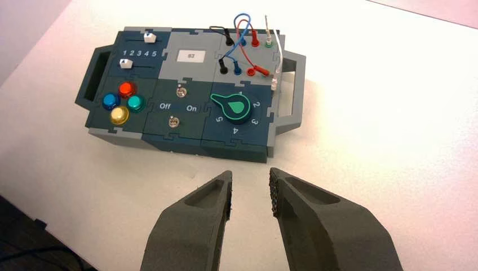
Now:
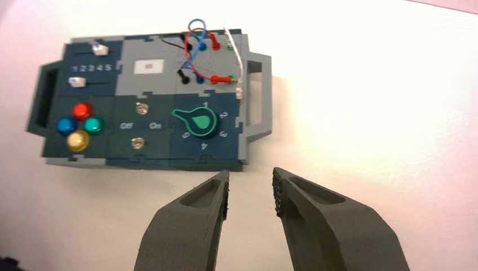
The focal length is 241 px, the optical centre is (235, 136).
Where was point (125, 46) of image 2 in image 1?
[172, 36]
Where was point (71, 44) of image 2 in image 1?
[124, 31]
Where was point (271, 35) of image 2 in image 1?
[305, 42]
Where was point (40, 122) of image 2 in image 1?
[88, 97]
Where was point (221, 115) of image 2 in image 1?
[254, 104]
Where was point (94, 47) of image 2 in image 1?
[145, 35]
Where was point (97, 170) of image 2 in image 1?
[130, 148]
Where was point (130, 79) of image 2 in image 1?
[173, 66]
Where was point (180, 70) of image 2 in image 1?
[220, 59]
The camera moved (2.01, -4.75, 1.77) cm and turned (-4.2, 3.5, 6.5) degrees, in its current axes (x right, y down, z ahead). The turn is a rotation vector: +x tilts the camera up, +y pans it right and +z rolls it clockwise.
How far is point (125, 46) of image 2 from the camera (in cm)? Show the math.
In image 1: (172, 36)
Lens distortion: small
With the camera's turn undone = (172, 36) rotated by (4.2, -3.5, -6.5) degrees = (141, 22)
Parallax in y = 22 - 46 = -24 px
Pixels from centre = 22 - 136 = -114 px
Depth = (focal length * move down - pixels from centre * move ahead) / parallax = (241 * (-4.75) - (-114) * 1.77) / (-24) = (-1144.75 - (-201.78)) / (-24) = -942.97 / (-24) = 39.3 cm
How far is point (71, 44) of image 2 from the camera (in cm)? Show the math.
In image 1: (124, 31)
Lens distortion: small
With the camera's turn undone = (124, 31) rotated by (4.2, -3.5, -6.5) degrees = (88, 21)
Parallax in y = 21 - 44 = -23 px
Pixels from centre = 21 - 136 = -115 px
Depth = (focal length * move down - pixels from centre * move ahead) / parallax = (241 * (-4.75) - (-115) * 1.77) / (-23) = (-1144.75 - (-203.55)) / (-23) = -941.2 / (-23) = 40.9 cm
